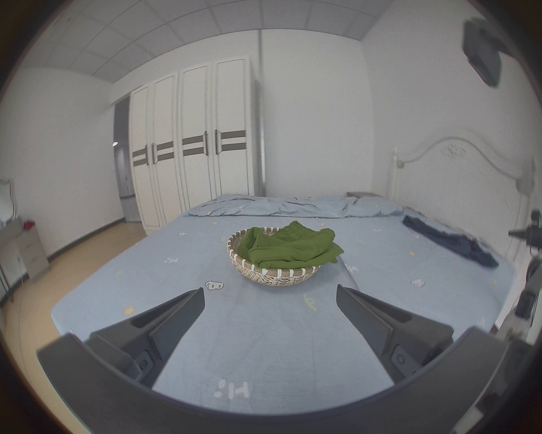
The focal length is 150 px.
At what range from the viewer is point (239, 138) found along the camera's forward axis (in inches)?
50.07

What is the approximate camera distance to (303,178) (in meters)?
1.877

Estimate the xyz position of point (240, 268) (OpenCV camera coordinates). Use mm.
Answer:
(-72, 123, 337)

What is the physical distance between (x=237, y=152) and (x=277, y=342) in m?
1.429

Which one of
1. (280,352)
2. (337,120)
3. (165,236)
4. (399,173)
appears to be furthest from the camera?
(337,120)

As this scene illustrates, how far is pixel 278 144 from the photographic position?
68.79 inches

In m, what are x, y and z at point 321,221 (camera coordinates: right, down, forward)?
(0.289, 0.025, 0.815)

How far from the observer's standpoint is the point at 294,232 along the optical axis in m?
0.476

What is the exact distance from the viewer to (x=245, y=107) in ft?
3.851

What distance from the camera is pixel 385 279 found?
345 mm

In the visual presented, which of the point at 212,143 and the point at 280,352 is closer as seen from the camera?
the point at 280,352

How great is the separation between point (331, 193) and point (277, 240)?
1.769 m

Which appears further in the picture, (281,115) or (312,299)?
(281,115)

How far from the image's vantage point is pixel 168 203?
1495 millimetres

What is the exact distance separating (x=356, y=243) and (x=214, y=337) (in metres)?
0.589

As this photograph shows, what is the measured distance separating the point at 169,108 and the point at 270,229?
1.734m

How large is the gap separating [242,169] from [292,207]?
0.702 meters

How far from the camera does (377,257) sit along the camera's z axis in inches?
17.85

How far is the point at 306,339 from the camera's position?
219 millimetres

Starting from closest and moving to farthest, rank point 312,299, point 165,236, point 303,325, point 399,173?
point 303,325 → point 312,299 → point 165,236 → point 399,173

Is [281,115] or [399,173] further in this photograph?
[281,115]

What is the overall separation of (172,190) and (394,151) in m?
2.510

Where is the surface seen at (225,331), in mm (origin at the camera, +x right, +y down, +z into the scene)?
(-88, 223, 234)
